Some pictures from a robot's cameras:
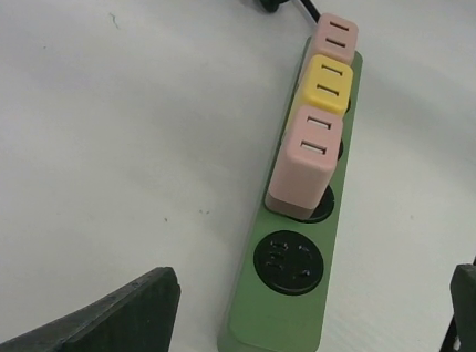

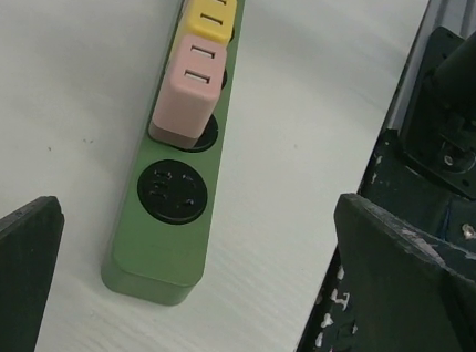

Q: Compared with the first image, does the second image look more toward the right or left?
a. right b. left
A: a
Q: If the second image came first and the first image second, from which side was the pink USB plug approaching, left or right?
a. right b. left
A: b
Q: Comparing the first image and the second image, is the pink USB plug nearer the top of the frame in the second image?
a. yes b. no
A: a
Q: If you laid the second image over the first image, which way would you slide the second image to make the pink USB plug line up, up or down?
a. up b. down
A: b
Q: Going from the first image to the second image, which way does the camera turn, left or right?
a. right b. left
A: a
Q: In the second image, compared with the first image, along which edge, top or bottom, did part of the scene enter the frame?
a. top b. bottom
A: b
